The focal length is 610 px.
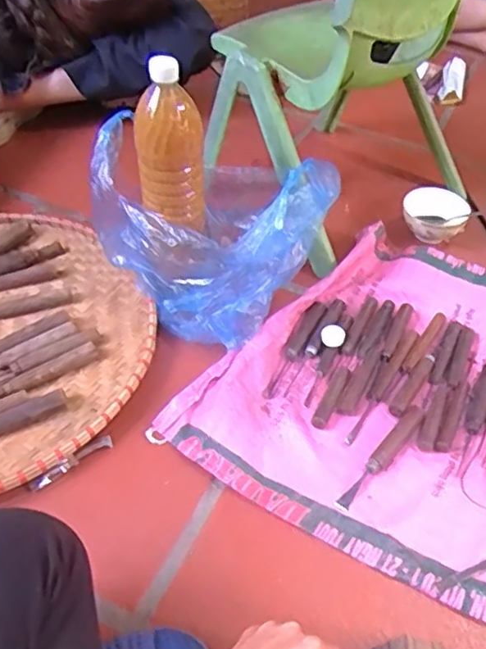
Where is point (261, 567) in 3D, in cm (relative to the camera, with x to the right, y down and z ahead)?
(2.0, 24.9, 62.5)

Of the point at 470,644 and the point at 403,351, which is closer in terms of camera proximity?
the point at 470,644

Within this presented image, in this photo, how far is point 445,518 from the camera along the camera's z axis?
662 mm

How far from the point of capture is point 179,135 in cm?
74.4

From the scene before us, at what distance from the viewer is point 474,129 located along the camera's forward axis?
1320 mm

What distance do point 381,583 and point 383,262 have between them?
51.0 cm

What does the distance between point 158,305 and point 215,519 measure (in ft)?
0.992

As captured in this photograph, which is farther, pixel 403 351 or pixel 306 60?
pixel 306 60

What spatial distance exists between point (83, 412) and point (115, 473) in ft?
0.297

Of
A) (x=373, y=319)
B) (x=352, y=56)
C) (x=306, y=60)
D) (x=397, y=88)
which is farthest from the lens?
(x=397, y=88)

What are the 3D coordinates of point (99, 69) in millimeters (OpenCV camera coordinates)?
(-257, -464, 1155)

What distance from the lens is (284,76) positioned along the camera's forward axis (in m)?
0.869

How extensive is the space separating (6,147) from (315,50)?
0.572m

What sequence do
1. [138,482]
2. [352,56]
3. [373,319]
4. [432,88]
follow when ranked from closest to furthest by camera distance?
1. [138,482]
2. [352,56]
3. [373,319]
4. [432,88]

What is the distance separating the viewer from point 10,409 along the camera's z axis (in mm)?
746

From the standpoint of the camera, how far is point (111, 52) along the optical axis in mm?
1132

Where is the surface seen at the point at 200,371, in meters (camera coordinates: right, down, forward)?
(-0.053, 0.061, 0.799)

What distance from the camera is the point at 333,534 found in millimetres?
654

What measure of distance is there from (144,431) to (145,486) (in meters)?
0.069

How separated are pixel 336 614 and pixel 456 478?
21.6 cm

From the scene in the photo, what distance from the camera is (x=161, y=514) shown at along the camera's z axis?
680 mm

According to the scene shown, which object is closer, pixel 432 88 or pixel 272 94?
pixel 272 94

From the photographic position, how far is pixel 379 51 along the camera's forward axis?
2.853 ft
